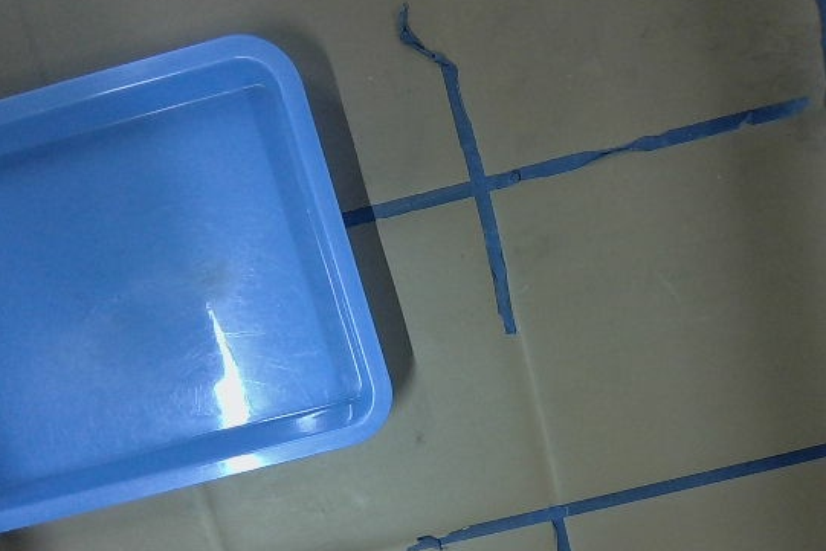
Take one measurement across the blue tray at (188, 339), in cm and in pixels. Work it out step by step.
Real span ≈ 26.2 cm
Edge pixels: (97, 74), (199, 481)
Apparent span = √((199 − 97)² + (481 − 74)²) = 420 px
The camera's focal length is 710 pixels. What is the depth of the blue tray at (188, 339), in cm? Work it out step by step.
Depth = focal length × real span / apparent span = 710 × 26.2 / 420 = 44.3 cm
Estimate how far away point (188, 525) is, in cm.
51.5
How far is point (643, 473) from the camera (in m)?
0.510
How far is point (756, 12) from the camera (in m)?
0.447
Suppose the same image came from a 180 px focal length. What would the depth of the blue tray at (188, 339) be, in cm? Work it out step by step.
Depth = focal length × real span / apparent span = 180 × 26.2 / 420 = 11.2 cm
